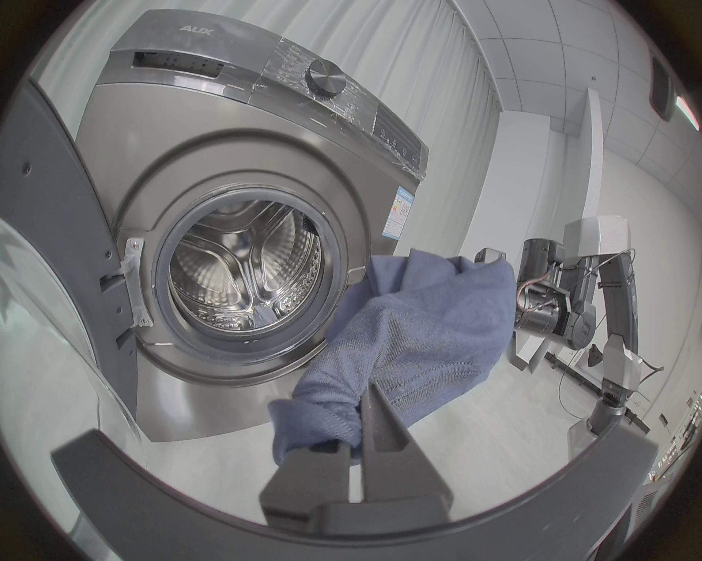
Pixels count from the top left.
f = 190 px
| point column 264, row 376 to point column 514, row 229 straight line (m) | 2.699 |
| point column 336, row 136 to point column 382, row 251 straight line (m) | 0.254 |
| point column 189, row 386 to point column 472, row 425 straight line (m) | 1.045 |
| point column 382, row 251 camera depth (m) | 0.423 |
